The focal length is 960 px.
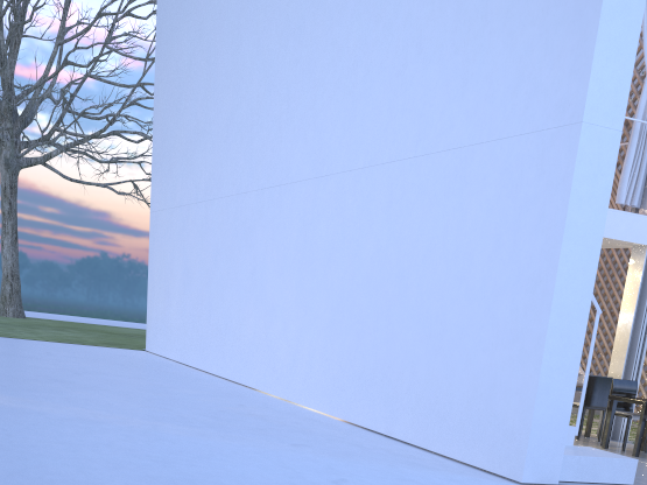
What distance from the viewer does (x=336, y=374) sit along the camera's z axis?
241 inches

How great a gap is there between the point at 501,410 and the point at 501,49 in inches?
60.1

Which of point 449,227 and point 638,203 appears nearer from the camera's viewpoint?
point 449,227

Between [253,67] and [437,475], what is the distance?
4686mm

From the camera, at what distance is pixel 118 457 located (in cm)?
367

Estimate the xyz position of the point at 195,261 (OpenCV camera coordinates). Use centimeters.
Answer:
(-115, 17, 941)

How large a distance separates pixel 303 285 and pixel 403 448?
81.0 inches

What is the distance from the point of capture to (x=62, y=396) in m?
5.57

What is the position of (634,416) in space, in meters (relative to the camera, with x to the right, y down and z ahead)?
(1.89, 0.96, 5.93)

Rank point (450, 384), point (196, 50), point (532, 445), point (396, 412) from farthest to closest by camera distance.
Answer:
point (196, 50) → point (396, 412) → point (450, 384) → point (532, 445)

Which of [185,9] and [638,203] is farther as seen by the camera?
[185,9]

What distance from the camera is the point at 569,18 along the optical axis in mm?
4386

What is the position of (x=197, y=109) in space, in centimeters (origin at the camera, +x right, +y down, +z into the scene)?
(-108, -104, 964)

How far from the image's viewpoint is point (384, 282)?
564 centimetres

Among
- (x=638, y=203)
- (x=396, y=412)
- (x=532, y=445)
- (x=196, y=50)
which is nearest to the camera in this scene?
(x=532, y=445)

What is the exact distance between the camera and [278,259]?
7.32 m

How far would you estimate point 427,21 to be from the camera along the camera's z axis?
557cm

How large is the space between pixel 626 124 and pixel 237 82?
3538 millimetres

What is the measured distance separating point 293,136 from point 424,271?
229 centimetres

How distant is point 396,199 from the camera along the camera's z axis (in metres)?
5.63

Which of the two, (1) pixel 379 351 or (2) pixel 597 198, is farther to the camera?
(1) pixel 379 351

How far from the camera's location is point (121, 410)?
521cm

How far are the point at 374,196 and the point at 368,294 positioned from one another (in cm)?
51
